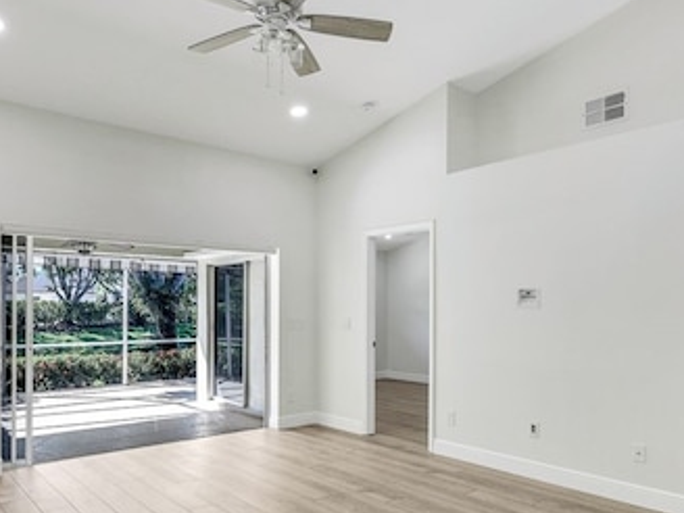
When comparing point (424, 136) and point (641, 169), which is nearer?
point (641, 169)

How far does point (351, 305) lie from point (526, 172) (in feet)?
7.82

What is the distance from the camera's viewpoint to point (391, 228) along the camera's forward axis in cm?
567

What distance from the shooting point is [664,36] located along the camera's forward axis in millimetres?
4355

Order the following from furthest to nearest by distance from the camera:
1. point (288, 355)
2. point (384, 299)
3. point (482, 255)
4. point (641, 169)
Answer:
point (384, 299), point (288, 355), point (482, 255), point (641, 169)

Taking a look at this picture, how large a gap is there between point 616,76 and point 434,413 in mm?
3326

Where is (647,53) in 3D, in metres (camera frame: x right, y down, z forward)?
(2.38, -1.56, 4.43)

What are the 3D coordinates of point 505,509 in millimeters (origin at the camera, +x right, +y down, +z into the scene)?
(1147, 1796, 3604)

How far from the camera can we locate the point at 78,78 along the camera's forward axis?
14.2 feet

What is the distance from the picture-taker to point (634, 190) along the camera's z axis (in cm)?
399

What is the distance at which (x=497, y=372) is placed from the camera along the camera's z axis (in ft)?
15.3

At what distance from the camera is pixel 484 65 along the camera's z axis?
504 cm

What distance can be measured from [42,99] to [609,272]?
15.6 feet

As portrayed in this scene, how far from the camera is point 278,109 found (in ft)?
17.2

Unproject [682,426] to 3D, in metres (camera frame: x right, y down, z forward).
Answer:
(2.33, 1.18, 3.60)

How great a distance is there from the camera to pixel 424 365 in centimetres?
1028

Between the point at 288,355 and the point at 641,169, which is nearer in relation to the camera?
the point at 641,169

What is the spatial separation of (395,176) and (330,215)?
42.0 inches

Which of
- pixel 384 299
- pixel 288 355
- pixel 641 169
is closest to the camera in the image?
pixel 641 169

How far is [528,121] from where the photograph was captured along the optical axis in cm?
509

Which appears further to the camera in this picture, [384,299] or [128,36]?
[384,299]

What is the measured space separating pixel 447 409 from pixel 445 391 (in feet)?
0.59

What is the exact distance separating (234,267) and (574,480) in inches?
193
